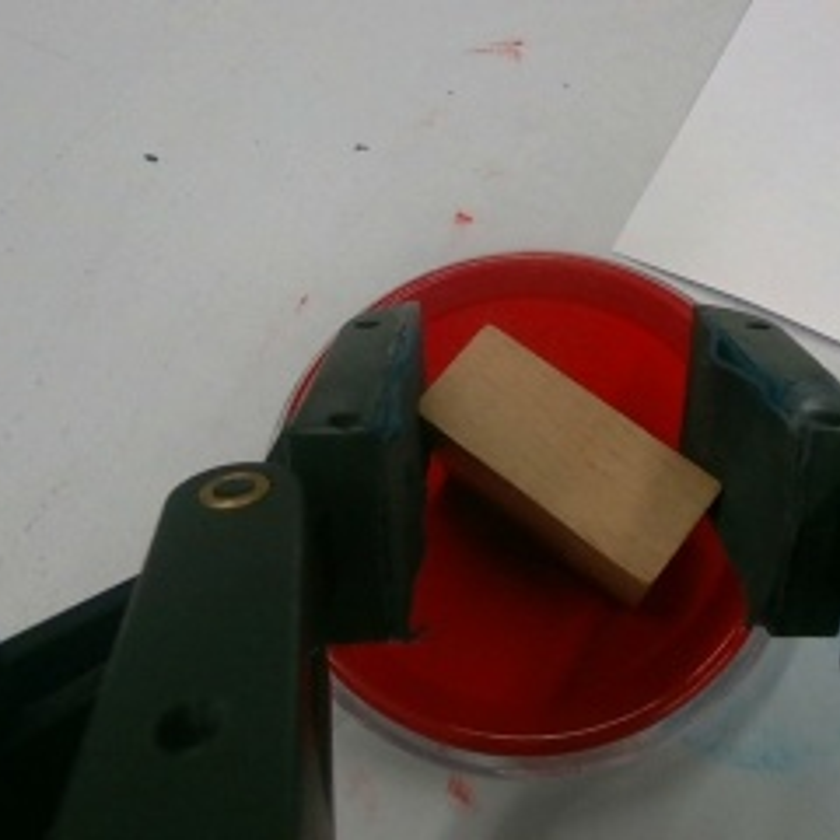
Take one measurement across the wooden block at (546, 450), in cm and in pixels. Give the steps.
Real size ~ 3.4 cm
Edge pixels: (442, 375), (677, 546)
Size in the image = sqrt((677 - 442)**2 + (546 - 375)**2) = 291 px
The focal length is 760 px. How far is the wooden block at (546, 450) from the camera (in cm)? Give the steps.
Distance = focal length * real size / size in the image = 760 * 3.4 / 291 = 8.9 cm
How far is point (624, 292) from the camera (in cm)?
12.2
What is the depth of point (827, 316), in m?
0.132
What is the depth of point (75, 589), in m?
0.123
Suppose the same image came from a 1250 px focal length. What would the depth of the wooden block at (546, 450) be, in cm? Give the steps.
Distance = focal length * real size / size in the image = 1250 * 3.4 / 291 = 14.6 cm
